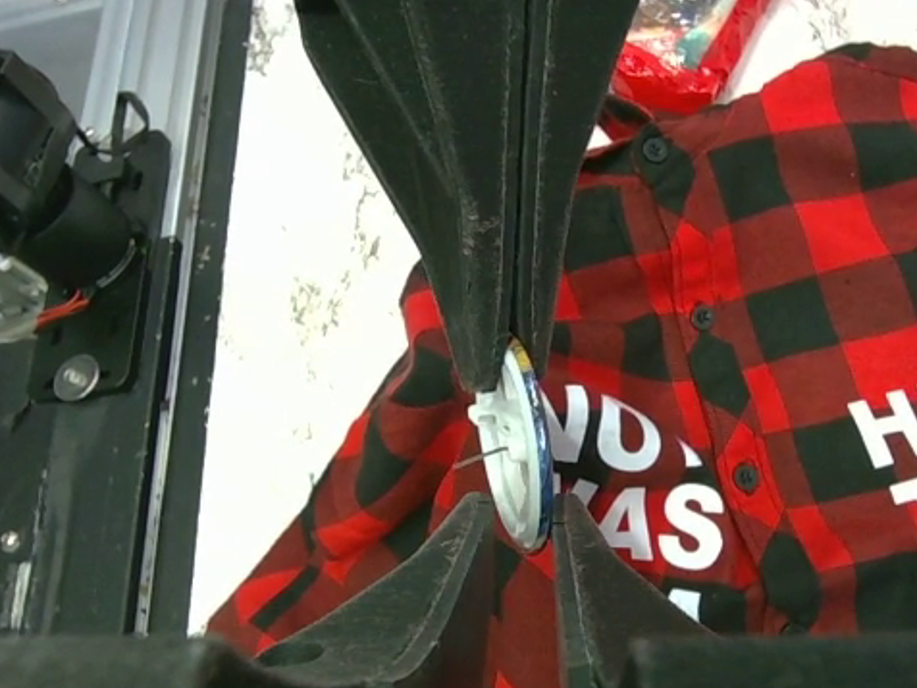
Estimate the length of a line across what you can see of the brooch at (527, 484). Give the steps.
True size: about 3.1 cm
Opposite edges: (500, 377), (543, 545)
Size in pixels = sqrt((543 - 500)^2 + (545 - 377)^2) = 173 px
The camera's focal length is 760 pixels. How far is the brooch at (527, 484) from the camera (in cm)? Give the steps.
Depth = focal length * true size / size in pixels = 760 * 3.1 / 173 = 13.6 cm
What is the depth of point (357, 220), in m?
0.472
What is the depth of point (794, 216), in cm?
37.8
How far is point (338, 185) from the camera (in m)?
0.486
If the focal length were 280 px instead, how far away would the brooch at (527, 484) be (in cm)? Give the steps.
Depth = focal length * true size / size in pixels = 280 * 3.1 / 173 = 5.0 cm
